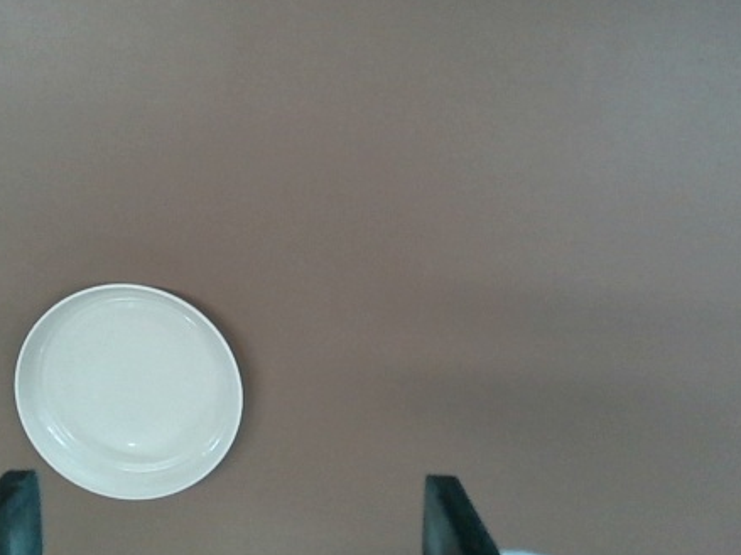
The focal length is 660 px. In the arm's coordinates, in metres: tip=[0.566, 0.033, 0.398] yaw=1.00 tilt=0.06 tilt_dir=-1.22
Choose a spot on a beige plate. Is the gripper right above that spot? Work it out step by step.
Beige plate: at (127, 390)
Spot straight below the gripper: (280, 246)
Offset right in the picture ≈ -0.138 m
Offset up in the picture ≈ -0.130 m
Picture right, in the arm's axes = (cos(yaw), sin(yaw)) = (cos(1.00), sin(1.00)) = (0.540, 0.841)
Picture up, in the arm's axes = (-sin(yaw), cos(yaw)) = (-0.841, 0.540)
Move = offset right × picture right + offset up × picture up = -0.138 × (0.540, 0.841) + (-0.130) × (-0.841, 0.540) = (0.035, -0.186) m
New position = tip + move = (0.566, 0.033) + (0.035, -0.186) = (0.601, -0.153) m
Length of the move = √(0.035² + (-0.186)²) = 0.189 m
Lined up (within 0.02 m)? 0.189 ≥ 0.02, so no
